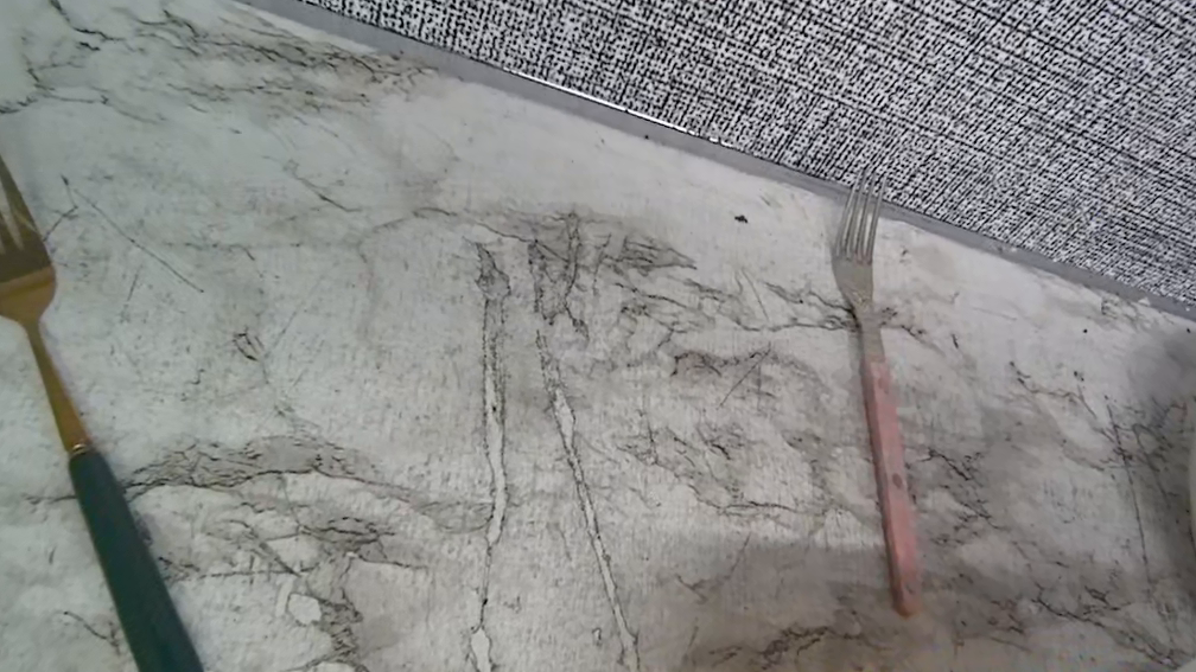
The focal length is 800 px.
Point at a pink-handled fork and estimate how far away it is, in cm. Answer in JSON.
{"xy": [857, 230], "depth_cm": 43.2}
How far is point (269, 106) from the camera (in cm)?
32.7
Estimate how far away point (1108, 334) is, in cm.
49.0
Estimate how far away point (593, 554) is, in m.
0.31
